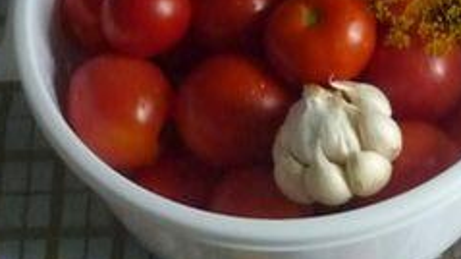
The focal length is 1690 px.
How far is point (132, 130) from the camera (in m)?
0.577
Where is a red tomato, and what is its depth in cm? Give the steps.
Pixel: (230, 111)
Edges: (191, 70), (271, 155)
Apparent size = √((271 − 191)² + (155 − 70)²) = 117 px
Real size ≈ 4.0 cm
Distance from the camera = focal length × real size ÷ apparent size = 1690 × 4.0 ÷ 117 = 57.8 cm
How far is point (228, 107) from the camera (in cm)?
57.8
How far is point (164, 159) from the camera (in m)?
0.596
